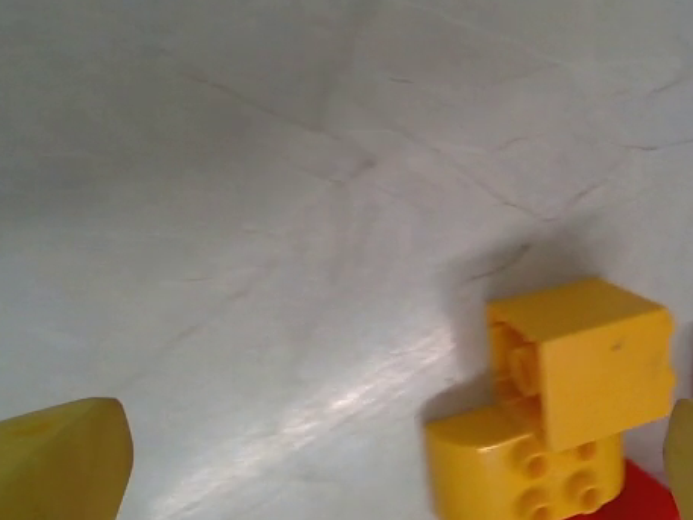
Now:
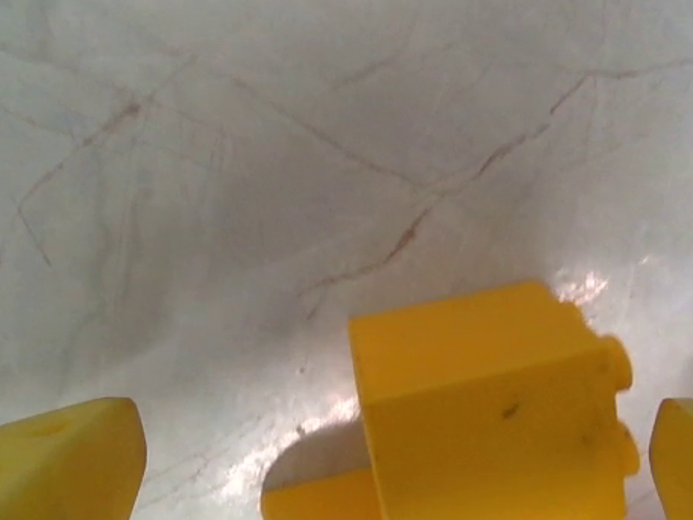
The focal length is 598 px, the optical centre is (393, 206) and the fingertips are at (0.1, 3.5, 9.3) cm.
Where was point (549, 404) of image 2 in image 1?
[636, 342]
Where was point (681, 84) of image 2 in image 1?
[681, 155]
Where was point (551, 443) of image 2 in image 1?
[636, 366]
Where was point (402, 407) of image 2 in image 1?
[560, 346]
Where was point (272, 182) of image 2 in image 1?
[448, 213]
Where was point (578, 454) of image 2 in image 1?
[650, 372]
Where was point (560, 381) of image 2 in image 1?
[642, 328]
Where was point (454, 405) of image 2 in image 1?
[587, 344]
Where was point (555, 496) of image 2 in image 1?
[637, 398]
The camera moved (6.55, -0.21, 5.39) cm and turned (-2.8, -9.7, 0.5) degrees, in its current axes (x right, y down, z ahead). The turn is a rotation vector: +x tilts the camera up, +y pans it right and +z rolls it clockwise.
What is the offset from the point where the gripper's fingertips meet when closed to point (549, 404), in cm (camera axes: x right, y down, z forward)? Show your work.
Match in image 1: (636, 342)
Lens distortion: small
Corrected for the turn = (636, 342) rotated by (2.8, 9.7, -0.5) degrees = (762, 320)
Parallax in x = 762 - 549 = 213 px
Pixels from centre = 762 - 393 = 369 px
Depth = (focal length × move right - pixels from centre × move ahead) / parallax = (598 × 6.55 - 369 × 5.39) / 213 = (3916.9 - 1988.91) / 213 = 1927.99 / 213 = 9.1 cm
Right of the camera = (x - centre x) × depth / focal length = (549 - 393) × 9.1 / 598 = 2.4 cm
Down from the camera = (y - centre y) × depth / focal length = (404 - 206) × 9.1 / 598 = 3.0 cm
From the fingertips = (right, down, depth) - fingertips = (2.4, 3.0, 9.1) - (0.1, 3.5, 9.3) = (2.3, -0.5, -0.2) cm
If I closed now, would that point be between the fingertips? maybe
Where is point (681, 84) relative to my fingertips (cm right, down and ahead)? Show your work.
Match in image 1: (681, 155)
Lens distortion: small
Corrected for the turn = (681, 155) rotated by (2.8, 9.7, -0.5) degrees = (820, 115)
Parallax in x = 820 - 681 = 139 px
Pixels from centre = 820 - 393 = 427 px
Depth = (focal length × move right - pixels from centre × move ahead) / parallax = (598 × 6.55 - 427 × 5.39) / 139 = (3916.9 - 2301.53) / 139 = 1615.37 / 139 = 11.6 cm
Right of the camera = (x - centre x) × depth / focal length = (681 - 393) × 11.6 / 598 = 5.6 cm
Down from the camera = (y - centre y) × depth / focal length = (84 - 206) × 11.6 / 598 = -2.4 cm
From the fingertips = (right, down, depth) - fingertips = (5.6, -2.4, 11.6) - (0.1, 3.5, 9.3) = (5.5, -5.9, 2.3) cm
If I closed now, would that point be between the fingertips? no
